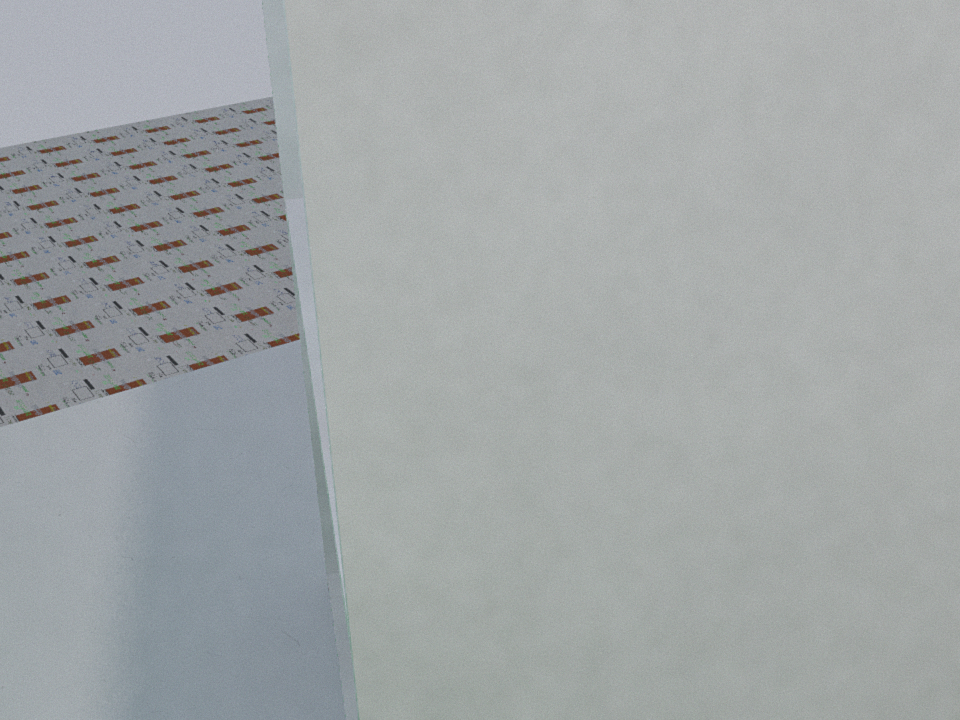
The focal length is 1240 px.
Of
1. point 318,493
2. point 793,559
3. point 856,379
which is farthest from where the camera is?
point 318,493

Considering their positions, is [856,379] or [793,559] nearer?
[856,379]

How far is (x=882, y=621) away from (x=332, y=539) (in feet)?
1.831

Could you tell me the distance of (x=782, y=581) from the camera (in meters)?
0.389

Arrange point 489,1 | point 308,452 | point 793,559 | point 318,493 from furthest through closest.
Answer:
point 308,452, point 318,493, point 793,559, point 489,1

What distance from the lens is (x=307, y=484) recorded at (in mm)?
1061

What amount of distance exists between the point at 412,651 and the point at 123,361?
2714mm

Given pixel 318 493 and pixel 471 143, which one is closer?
pixel 471 143

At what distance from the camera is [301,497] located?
1.043 meters

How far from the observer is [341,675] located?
0.820 m

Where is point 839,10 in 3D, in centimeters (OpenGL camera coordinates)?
(9.0, 8.7, -31.0)

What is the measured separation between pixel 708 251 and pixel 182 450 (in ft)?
2.824

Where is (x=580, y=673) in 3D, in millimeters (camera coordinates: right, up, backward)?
(32, -99, -390)

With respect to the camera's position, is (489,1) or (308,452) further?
(308,452)

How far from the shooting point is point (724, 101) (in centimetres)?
31.5

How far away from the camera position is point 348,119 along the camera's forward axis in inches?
11.76

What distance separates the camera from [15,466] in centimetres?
110.5

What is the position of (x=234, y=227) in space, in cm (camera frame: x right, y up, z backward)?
(-74.3, 40.1, -374.7)

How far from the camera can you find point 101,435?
1149mm

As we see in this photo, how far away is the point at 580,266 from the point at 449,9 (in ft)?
0.249

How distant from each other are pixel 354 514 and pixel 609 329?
3.48 inches

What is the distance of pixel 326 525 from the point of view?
2.954 ft

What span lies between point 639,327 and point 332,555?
613mm
